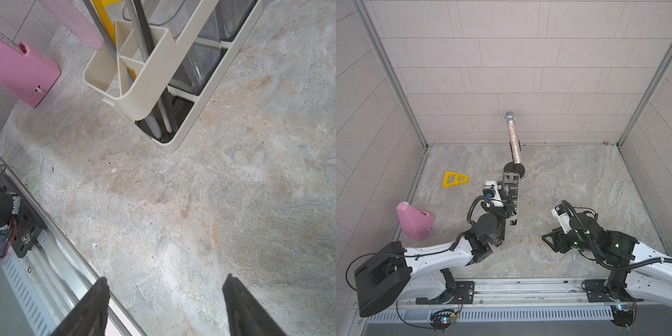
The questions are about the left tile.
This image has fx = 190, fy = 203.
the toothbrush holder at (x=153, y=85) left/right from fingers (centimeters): left 1.4
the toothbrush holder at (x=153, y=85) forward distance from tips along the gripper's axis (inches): 5.4
